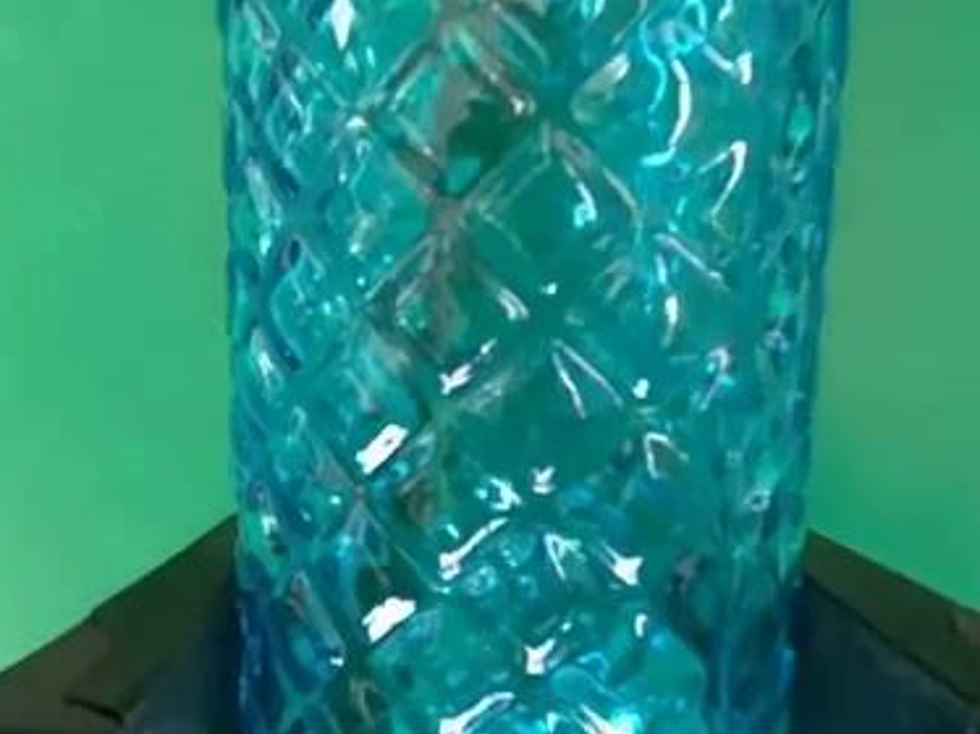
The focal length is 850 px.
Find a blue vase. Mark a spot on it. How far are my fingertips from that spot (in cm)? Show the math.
Where the fingertips would meet: at (471, 547), depth ~ 10.9 cm
Blue vase: at (533, 108), depth ~ 6.4 cm
Ahead = object depth - fingertip depth = 6.4 - 10.9 = -4.5 cm
Right of the fingertips ~ 0.0 cm
Down from the fingertips ~ -4.1 cm
Distance = sqrt(ahead**2 + right**2 + down**2) = sqrt((-4.5)**2 + 0.0**2 + (-4.1)**2) = 6.1 cm
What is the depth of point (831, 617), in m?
0.073
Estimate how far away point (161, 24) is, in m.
0.129
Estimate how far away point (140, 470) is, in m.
0.132
